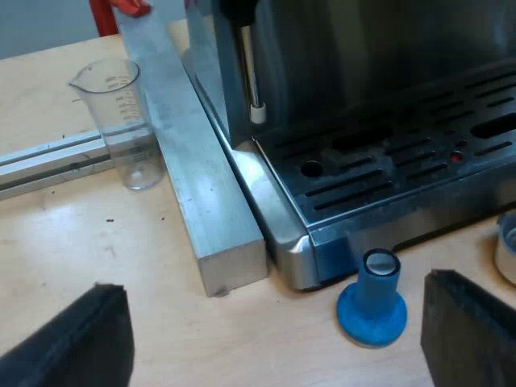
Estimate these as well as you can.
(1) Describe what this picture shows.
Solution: A robot gripper's dark fingers reach over a pale wooden table holding a metal coffee machine, a clear measuring beaker, metal bars and a blue object with a round base.
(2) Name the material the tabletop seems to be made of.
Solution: Pale wood
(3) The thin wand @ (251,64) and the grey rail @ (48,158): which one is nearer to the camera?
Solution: thin wand
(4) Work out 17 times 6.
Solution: 102
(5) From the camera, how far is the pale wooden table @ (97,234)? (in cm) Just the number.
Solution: 43.9
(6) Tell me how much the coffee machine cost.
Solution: I can't tell what the machine cost from a photo.
